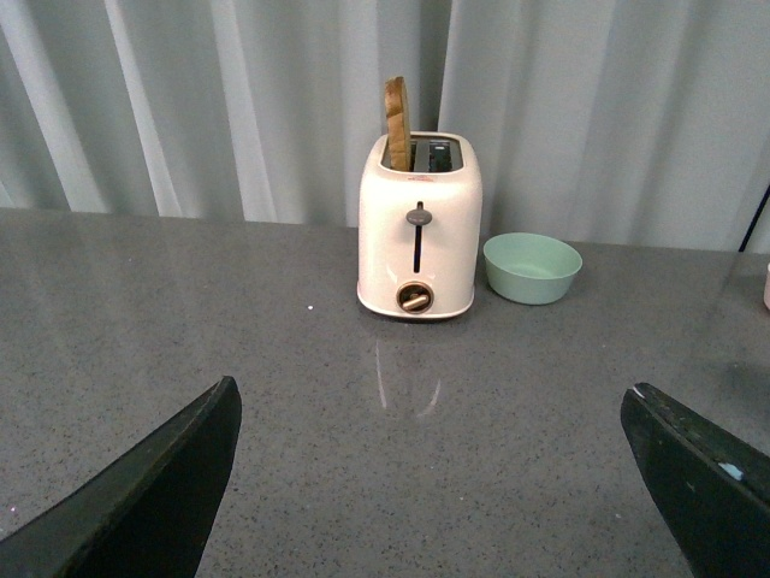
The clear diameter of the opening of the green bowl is 4.7 in.
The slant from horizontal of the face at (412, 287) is 82 degrees.
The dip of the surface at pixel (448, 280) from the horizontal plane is 89 degrees.
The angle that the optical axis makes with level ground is 30 degrees.
